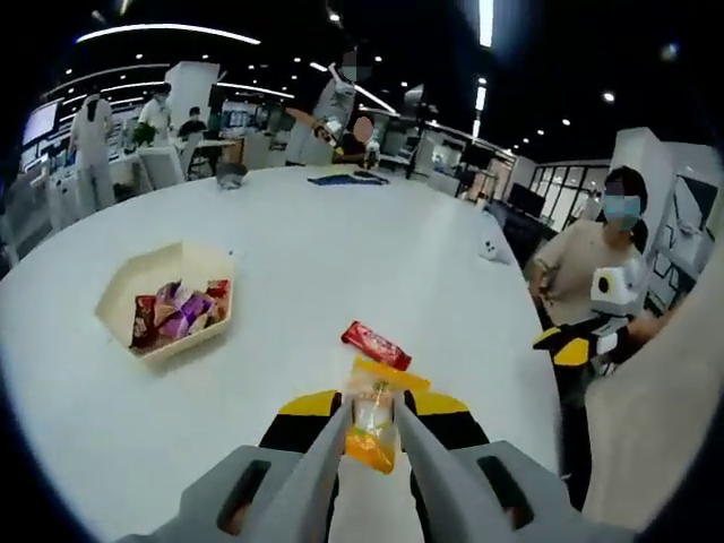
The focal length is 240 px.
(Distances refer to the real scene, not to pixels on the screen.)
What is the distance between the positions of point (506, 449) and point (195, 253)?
39.6cm

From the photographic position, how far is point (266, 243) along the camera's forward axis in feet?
1.373

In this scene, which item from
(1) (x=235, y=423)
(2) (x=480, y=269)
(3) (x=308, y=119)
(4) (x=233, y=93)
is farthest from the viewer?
(4) (x=233, y=93)

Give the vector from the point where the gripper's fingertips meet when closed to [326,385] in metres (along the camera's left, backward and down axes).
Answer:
(0.039, -0.096, 0.055)

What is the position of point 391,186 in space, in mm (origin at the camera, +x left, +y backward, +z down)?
(-135, -1270, -522)

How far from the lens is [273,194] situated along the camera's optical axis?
0.682 metres

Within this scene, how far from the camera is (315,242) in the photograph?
466 mm

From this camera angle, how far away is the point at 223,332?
0.765ft

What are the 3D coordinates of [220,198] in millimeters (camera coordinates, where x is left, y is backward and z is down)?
(427, -570, -233)

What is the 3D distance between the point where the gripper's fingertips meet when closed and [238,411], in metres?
0.138

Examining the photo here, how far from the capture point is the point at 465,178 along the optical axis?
423.3 cm

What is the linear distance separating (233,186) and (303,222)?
355 mm

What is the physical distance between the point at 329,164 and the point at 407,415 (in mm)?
1524

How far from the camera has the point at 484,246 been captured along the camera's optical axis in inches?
26.13

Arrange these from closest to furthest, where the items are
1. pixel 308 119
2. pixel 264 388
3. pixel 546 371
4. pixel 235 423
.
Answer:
pixel 235 423
pixel 264 388
pixel 546 371
pixel 308 119

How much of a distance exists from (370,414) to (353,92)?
5.077 feet

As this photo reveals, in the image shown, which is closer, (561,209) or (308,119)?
(308,119)

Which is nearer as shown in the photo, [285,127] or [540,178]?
[285,127]

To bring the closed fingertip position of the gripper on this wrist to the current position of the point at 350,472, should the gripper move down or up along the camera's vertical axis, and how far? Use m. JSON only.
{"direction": "down", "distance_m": 0.108}

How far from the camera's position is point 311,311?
30.4 cm

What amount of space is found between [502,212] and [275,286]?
3073 mm

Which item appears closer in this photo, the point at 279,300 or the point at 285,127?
the point at 279,300

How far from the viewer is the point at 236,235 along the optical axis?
418mm

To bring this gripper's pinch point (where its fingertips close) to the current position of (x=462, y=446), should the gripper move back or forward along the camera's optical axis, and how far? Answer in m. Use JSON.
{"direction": "back", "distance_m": 0.069}

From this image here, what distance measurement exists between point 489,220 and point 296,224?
3.980 ft

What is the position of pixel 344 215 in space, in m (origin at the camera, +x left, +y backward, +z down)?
(0.065, -0.648, -0.177)

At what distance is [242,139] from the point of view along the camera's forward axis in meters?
3.403
